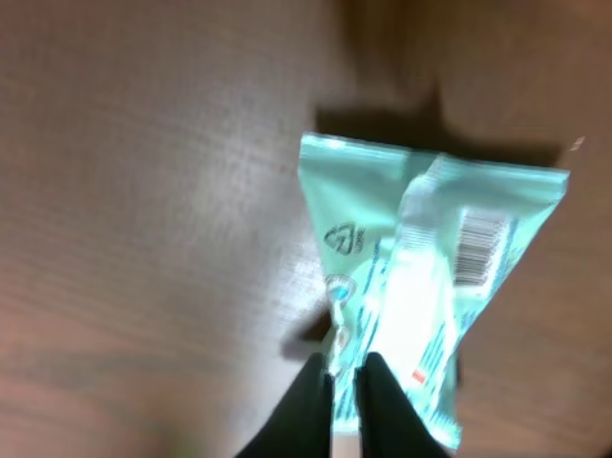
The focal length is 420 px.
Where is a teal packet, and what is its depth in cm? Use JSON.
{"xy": [427, 218], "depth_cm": 13.0}
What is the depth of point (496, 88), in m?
0.132
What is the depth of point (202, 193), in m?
0.153
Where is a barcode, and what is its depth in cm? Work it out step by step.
Position in the image: (485, 225)
Edges: (469, 291), (489, 211)
Apparent span = √((489 − 469)² + (291 − 211)²) = 82 px
True span ≈ 2.7 cm
Distance from the camera = focal length × true span ÷ apparent span = 420 × 2.7 ÷ 82 = 13.8 cm
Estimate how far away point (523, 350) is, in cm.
18.7
